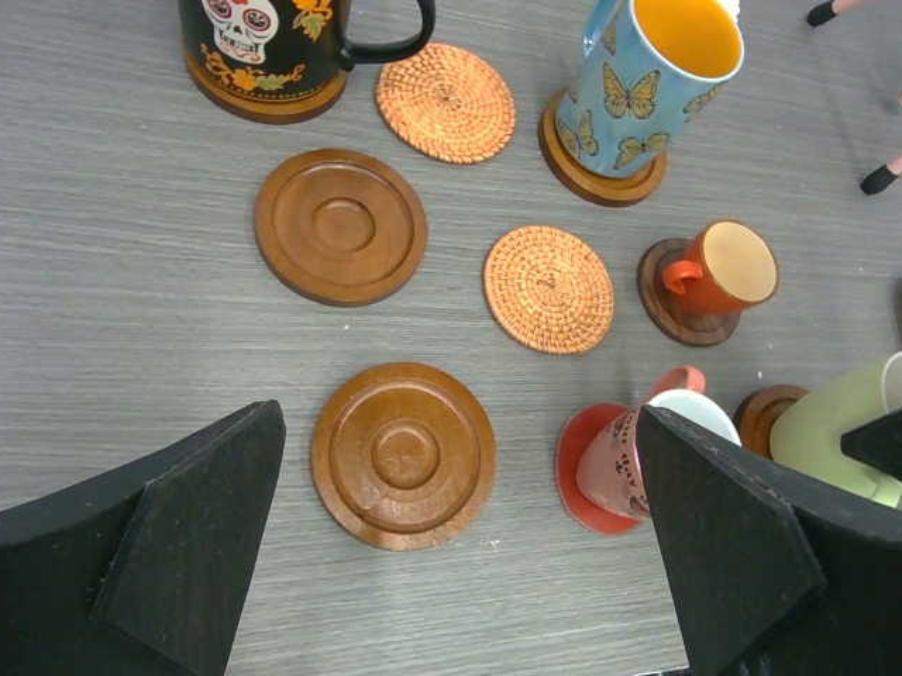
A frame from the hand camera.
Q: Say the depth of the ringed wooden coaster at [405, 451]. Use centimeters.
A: 35.7 cm
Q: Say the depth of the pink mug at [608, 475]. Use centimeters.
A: 33.9 cm
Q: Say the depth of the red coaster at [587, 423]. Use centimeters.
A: 40.2 cm
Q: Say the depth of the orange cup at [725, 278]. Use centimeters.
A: 40.5 cm
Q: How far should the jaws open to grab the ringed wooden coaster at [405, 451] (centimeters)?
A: 10.8 cm
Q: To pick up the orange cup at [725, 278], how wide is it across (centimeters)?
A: 7.1 cm
